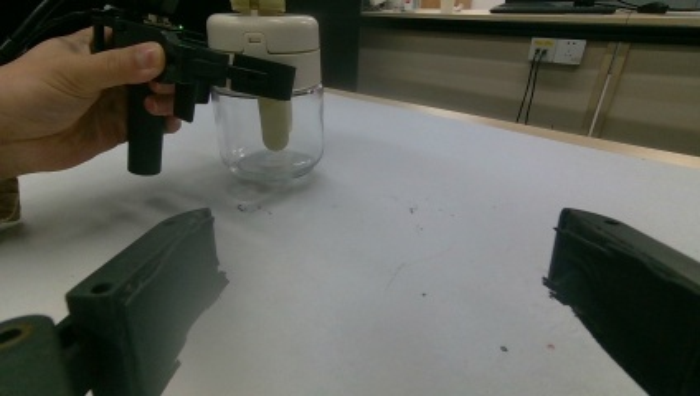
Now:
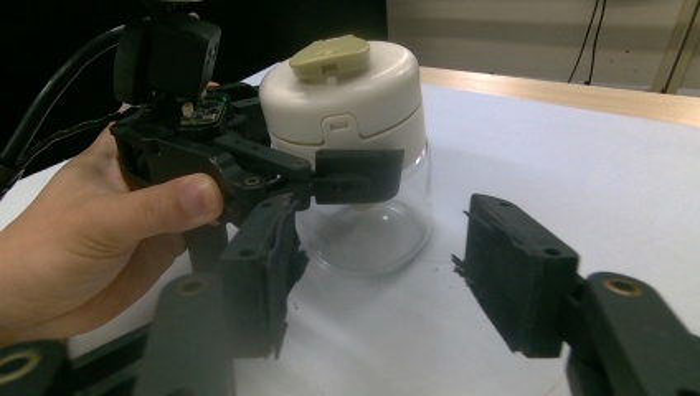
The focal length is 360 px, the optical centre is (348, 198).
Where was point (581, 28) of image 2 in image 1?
[517, 103]
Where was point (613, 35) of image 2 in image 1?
[541, 112]
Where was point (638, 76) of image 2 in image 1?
hidden
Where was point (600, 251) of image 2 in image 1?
[489, 195]
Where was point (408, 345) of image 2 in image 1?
[351, 232]
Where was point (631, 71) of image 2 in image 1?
hidden
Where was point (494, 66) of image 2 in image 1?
hidden
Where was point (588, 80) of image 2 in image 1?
hidden
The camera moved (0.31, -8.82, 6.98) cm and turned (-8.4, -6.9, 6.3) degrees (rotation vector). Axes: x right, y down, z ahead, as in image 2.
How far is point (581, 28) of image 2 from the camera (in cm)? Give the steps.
Same point in image 1: (517, 103)
Lens distortion: small
Without the rotation = (517, 103) rotated by (8.4, 6.9, -6.3) degrees = (569, 12)
Shift in y = 12 − 28 = -16 px
Pixels from centre = 12 − 198 = -186 px
Depth = (focal length × move down − pixels from centre × move ahead) ÷ shift = (360 × (-8.82) − (-186) × 6.98) ÷ (-16) = (-3175.2 − (-1298.28)) ÷ (-16) = -1876.92 ÷ (-16) = 117.3 cm
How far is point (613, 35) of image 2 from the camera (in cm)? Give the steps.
Same point in image 1: (541, 112)
Lens distortion: small
Without the rotation = (541, 112) rotated by (8.4, 6.9, -6.3) degrees = (598, 18)
Shift in y = 18 − 35 = -17 px
Pixels from centre = 18 − 198 = -180 px
Depth = (focal length × move down − pixels from centre × move ahead) ÷ shift = (360 × (-8.82) − (-180) × 6.98) ÷ (-17) = (-3175.2 − (-1256.4)) ÷ (-17) = -1918.8 ÷ (-17) = 112.9 cm
